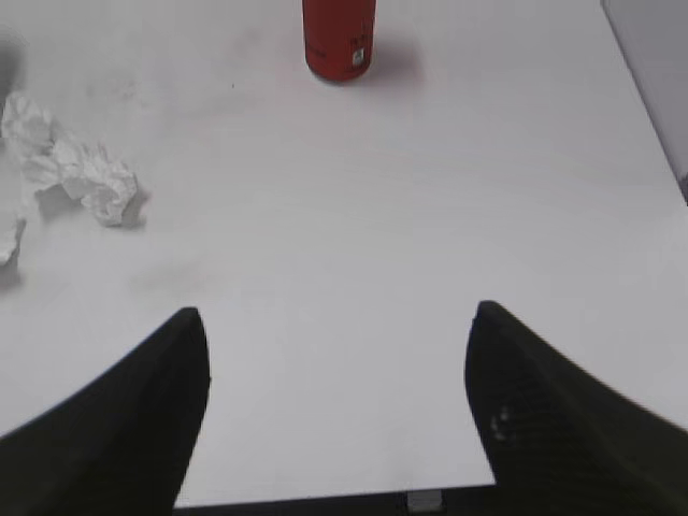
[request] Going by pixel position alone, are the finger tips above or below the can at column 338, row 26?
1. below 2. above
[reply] 1
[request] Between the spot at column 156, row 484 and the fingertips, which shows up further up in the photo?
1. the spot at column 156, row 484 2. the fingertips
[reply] 2
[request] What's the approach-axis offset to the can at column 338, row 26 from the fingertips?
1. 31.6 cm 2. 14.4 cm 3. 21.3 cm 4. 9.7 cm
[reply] 1
